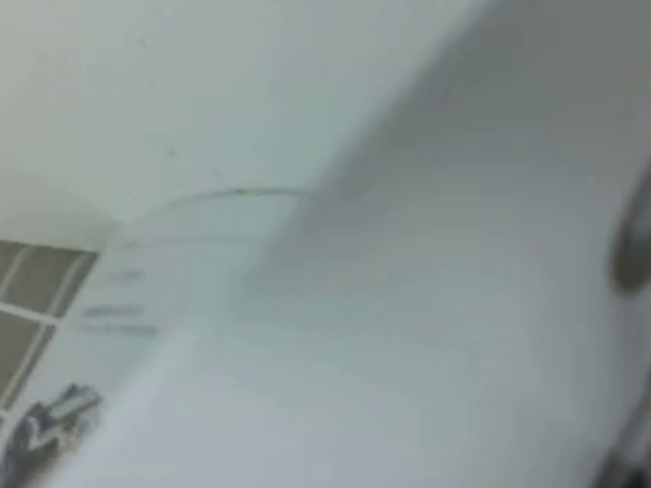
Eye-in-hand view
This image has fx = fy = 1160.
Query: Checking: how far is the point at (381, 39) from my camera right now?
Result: 21.3cm
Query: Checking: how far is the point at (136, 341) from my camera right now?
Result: 30.4cm
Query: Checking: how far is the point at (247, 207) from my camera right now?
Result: 30.2cm
